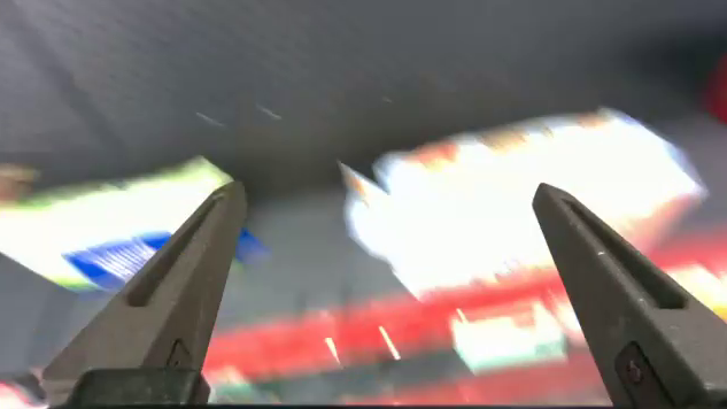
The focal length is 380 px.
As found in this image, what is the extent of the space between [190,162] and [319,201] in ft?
0.62

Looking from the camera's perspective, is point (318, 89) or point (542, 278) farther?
point (318, 89)

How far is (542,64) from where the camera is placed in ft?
1.73

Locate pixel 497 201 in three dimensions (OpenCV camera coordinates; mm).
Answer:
(95, -2, 267)

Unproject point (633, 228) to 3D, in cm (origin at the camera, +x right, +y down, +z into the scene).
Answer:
(22.6, 2.0, 31.2)

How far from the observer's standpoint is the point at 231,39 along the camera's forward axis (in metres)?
0.44

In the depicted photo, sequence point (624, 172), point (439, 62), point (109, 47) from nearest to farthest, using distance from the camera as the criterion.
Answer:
point (624, 172) → point (109, 47) → point (439, 62)

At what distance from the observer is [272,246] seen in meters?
0.38

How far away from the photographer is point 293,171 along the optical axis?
44.6cm

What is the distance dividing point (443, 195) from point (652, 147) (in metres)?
0.16

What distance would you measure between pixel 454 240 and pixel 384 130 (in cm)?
23.8

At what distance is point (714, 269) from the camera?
0.35 meters

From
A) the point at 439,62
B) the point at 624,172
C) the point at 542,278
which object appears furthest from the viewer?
the point at 439,62

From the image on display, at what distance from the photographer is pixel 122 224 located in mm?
305

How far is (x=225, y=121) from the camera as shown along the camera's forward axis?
1.672ft

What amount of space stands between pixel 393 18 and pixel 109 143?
0.41m

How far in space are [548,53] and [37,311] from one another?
664 millimetres

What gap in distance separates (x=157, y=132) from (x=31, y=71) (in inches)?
5.43

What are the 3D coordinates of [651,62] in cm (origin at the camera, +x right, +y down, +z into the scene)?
(40.6, -20.0, 52.9)

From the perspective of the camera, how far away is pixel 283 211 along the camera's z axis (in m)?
0.41

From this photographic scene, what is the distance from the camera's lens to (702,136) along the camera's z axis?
428mm

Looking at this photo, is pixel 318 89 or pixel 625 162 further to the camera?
pixel 318 89
